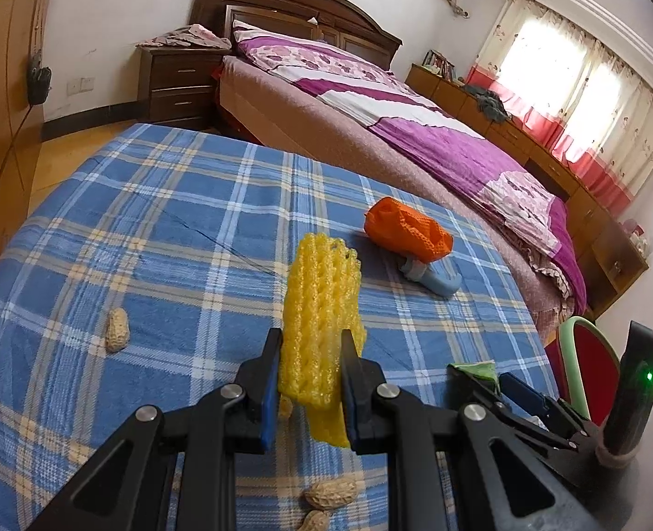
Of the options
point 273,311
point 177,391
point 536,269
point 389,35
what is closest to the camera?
point 177,391

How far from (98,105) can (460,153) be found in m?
1.940

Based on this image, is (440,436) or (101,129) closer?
(440,436)

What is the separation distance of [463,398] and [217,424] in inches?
7.70

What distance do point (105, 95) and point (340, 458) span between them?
1.927m

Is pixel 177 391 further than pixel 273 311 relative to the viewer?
No

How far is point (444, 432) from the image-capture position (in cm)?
6.5

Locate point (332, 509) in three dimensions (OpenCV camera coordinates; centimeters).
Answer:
(0.5, 12.7, 10.8)

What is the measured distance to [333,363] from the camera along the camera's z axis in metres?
0.103

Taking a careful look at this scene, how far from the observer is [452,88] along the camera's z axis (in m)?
2.518

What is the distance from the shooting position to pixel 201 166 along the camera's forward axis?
267mm

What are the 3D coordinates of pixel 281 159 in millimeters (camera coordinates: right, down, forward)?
(-55, -131, 332)

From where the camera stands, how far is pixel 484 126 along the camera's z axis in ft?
8.012

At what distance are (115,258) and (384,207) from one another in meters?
0.222

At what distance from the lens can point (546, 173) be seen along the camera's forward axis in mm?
2151

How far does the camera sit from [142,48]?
0.922 m

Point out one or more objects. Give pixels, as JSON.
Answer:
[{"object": "yellow foam net", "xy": [317, 309]}]

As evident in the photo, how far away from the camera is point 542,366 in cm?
25.5
